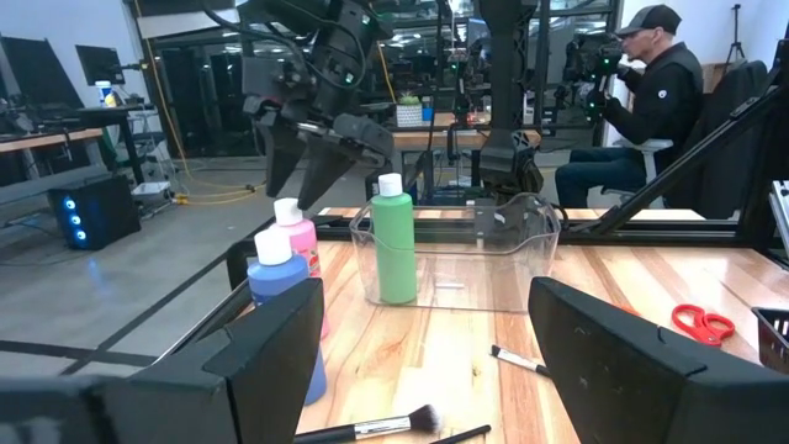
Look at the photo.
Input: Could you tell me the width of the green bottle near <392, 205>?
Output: I'd say 4.5cm.
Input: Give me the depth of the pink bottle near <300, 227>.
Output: I'd estimate 42.1cm.
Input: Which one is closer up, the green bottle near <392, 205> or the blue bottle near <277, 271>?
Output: It looks like the blue bottle is nearer.
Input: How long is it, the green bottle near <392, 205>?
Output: Looks like 16.6cm.
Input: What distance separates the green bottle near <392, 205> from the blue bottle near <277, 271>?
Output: 17.8cm
